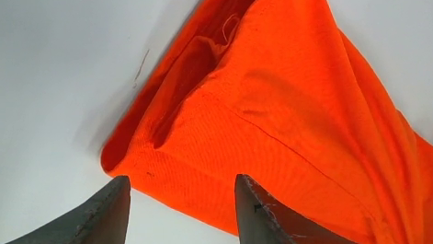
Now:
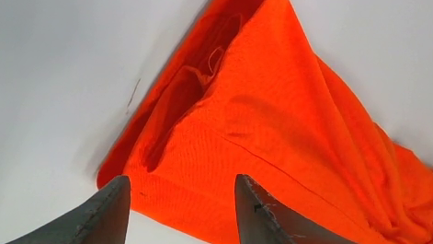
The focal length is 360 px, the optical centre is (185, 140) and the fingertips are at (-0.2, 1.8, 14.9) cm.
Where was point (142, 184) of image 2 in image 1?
[148, 163]
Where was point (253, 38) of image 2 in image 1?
[272, 5]
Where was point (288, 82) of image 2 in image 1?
[308, 57]
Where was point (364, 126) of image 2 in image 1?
[387, 113]
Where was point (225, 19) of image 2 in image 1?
out of view
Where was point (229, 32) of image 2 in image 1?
[246, 0]
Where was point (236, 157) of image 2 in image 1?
[250, 137]
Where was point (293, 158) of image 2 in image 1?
[311, 142]
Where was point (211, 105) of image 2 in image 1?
[225, 77]
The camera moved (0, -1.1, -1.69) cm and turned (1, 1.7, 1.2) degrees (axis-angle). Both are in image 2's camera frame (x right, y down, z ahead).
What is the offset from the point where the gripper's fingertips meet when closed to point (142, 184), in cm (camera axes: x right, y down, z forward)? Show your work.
In image 1: (148, 163)
Lens distortion: small
Without the rotation = (148, 163) rotated by (-1, -1.7, -1.2) degrees = (138, 170)
Shift in y = 170 - 184 = -14 px
Pixels from centre = 170 - 140 = 30 px
Depth = (focal length * move down - pixels from centre * move ahead) / shift = (360 * (-1.1) - 30 * (-1.69)) / (-14) = (-396 - (-50.7)) / (-14) = -345.3 / (-14) = 24.7 cm
Right of the camera = (x - centre x) * depth / focal length = (142 - 185) * 24.7 / 360 = -3.0 cm
Down from the camera = (y - centre y) * depth / focal length = (184 - 140) * 24.7 / 360 = 3.0 cm
From the fingertips = (right, down, depth) - fingertips = (-3.0, 3.0, 24.7) - (-0.2, 1.8, 14.9) = (-2.8, 1.2, 9.8) cm
Between the fingers? no
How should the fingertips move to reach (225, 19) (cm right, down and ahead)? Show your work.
In image 1: out of view, so can't triangulate
Depth by eye ≈ 23.7 cm
Right of the camera = (x - centre x) * depth / focal length = (225 - 185) * 23.7 / 360 = 2.6 cm
Down from the camera = (y - centre y) * depth / focal length = (19 - 140) * 23.7 / 360 = -8.0 cm
From the fingertips = (right, down, depth) - fingertips = (2.6, -8.0, 23.7) - (-0.2, 1.8, 14.9) = (2.8, -9.8, 8.8) cm
Between the fingers? no
